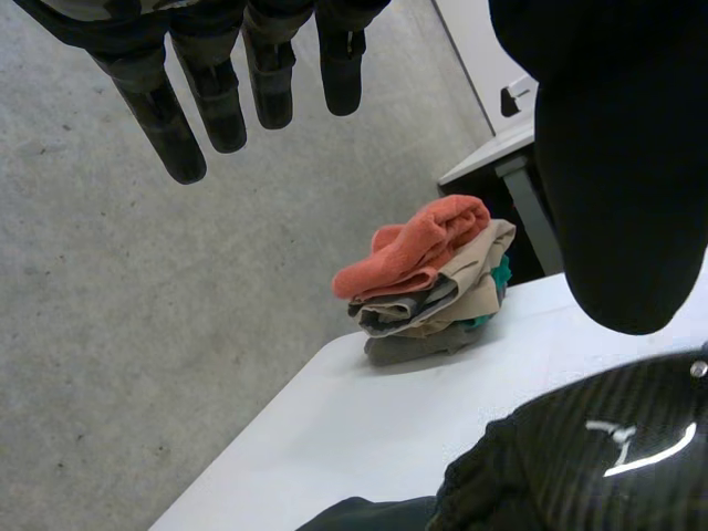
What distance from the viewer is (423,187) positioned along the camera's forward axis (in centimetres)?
167.3

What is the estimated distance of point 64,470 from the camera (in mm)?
573

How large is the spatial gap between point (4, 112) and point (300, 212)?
59.4 centimetres

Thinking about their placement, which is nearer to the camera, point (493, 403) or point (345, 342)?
point (493, 403)

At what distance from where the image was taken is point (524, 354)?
0.541 metres

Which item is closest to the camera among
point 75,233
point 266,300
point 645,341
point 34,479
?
point 645,341

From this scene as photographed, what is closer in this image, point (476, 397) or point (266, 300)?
point (476, 397)

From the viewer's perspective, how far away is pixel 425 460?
0.452 m

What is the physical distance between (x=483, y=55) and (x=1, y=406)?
2310 mm

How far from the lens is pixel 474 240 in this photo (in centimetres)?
64.8

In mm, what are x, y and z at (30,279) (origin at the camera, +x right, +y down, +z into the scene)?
(-457, 14, 606)

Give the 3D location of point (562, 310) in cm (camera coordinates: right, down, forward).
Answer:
(28.6, 5.7, 59.6)

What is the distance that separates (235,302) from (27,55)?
0.528 meters

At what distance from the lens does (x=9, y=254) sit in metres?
0.595

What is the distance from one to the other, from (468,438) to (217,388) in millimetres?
491

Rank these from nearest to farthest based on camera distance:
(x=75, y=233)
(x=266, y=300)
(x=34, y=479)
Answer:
(x=34, y=479), (x=75, y=233), (x=266, y=300)

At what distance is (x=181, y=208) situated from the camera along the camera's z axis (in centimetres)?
82.9

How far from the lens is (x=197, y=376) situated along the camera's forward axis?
75.4 cm

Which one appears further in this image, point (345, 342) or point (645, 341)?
point (345, 342)

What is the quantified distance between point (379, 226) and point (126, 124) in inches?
29.95

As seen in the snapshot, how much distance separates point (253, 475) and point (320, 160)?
84.5cm

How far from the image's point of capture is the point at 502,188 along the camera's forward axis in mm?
1829

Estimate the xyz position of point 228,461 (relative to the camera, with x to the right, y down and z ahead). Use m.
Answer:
(-0.204, 0.310, 0.696)
